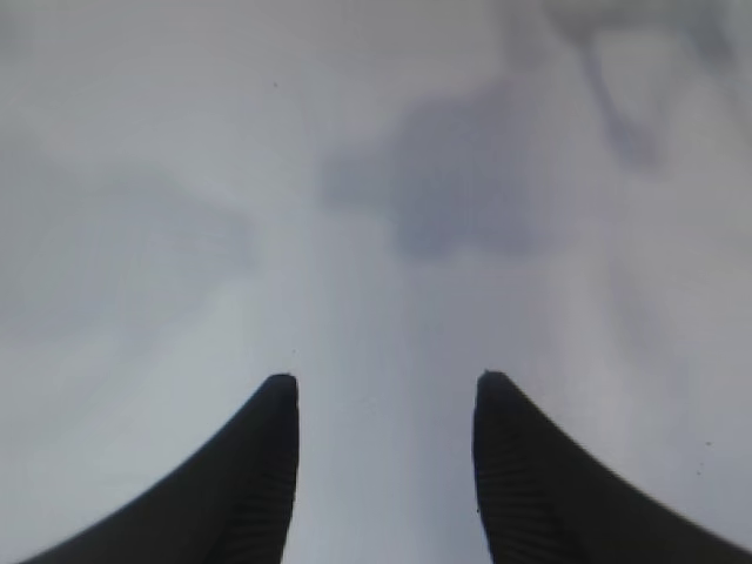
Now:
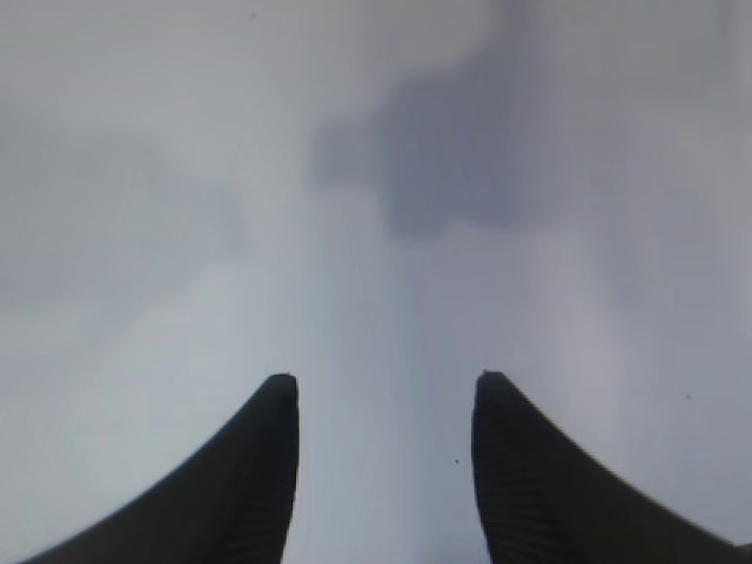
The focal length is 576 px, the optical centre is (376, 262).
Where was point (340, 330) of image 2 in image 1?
[363, 378]
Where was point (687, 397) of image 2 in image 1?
[713, 443]
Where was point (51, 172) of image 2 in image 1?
[88, 229]
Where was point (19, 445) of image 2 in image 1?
[52, 494]
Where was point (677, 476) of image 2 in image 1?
[705, 524]
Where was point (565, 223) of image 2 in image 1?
[583, 270]
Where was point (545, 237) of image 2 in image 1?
[563, 284]
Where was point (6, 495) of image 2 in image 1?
[38, 544]
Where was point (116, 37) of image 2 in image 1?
[151, 102]
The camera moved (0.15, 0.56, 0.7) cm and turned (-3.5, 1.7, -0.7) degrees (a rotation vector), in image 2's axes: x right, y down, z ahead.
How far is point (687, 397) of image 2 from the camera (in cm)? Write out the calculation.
Match in image 1: (713, 443)
Lens distortion: small
Corrected for the turn = (713, 443) rotated by (3.5, -1.7, 0.7) degrees = (683, 406)
Shift in y = 406 - 397 = 9 px, too small to triangulate
Estimated depth ≈ 26.0 cm
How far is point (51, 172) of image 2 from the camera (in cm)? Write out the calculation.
Match in image 1: (88, 229)
Lens distortion: small
Corrected for the turn = (88, 229) rotated by (3.5, -1.7, 0.7) degrees = (65, 189)
Shift in y = 189 - 172 = 17 px
Pixels from centre = 189 - 262 = -73 px
Depth = (focal length * move down - pixels from centre * move ahead) / shift = (576 * 0.56 - (-73) * 0.7) / 17 = (322.56 - (-51.1)) / 17 = 373.66 / 17 = 22.0 cm
